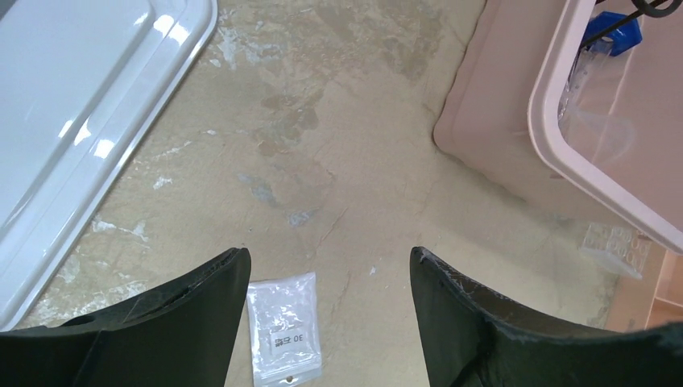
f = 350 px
Would cropping away the left half of the photo leave the white lid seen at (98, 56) in it?
A: no
B: yes
-> A
If the white lid is towed to the right on screen, is it being pulled toward the small white packet seen at (280, 298)?
A: no
B: yes
-> B
